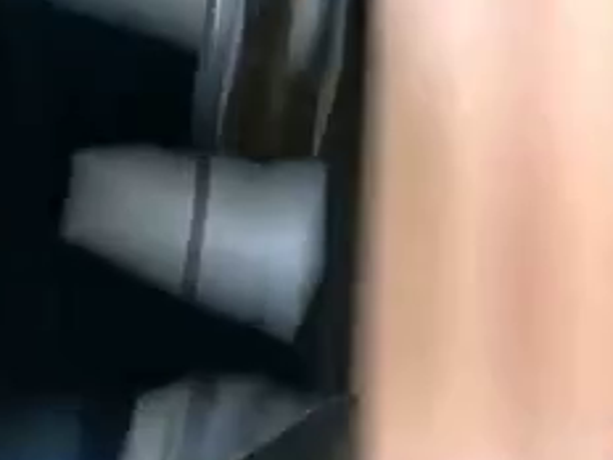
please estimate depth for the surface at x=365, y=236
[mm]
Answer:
327 mm
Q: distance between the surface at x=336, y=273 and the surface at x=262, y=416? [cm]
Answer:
6.7 cm
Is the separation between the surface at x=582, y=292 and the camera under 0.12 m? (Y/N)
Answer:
N
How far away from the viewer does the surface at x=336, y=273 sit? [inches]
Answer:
13.1 in
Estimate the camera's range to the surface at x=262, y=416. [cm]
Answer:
34.7 cm
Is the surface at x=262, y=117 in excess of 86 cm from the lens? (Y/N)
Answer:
N
